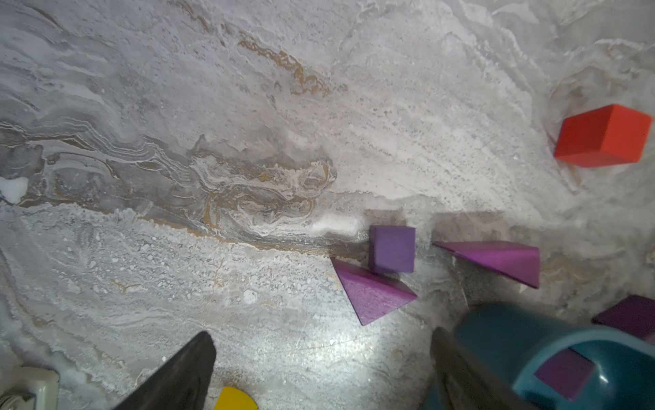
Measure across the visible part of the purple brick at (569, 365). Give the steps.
Physical size ≈ 2.9 cm
Edges: (553, 389), (578, 353)
Size in the image = √((578 − 553)² + (389 − 353)²) = 44 px
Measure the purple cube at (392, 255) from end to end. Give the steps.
Physical size ≈ 3.0 cm
Edges: (392, 226), (392, 272)
Size in the image = 272 − 226 = 46 px
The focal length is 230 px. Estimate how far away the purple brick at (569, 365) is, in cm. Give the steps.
Depth = focal length × physical size ÷ size in the image = 230 × 2.9 ÷ 44 = 15.2 cm
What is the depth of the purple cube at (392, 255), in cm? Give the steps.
Depth = focal length × physical size ÷ size in the image = 230 × 3.0 ÷ 46 = 15.0 cm
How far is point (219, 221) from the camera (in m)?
0.17
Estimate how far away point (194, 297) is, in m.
0.17
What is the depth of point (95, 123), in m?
0.16
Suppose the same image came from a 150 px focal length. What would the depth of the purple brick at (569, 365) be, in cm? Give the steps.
Depth = focal length × physical size ÷ size in the image = 150 × 2.9 ÷ 44 = 9.9 cm
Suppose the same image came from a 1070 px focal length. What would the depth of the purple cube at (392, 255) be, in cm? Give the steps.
Depth = focal length × physical size ÷ size in the image = 1070 × 3.0 ÷ 46 = 69.8 cm
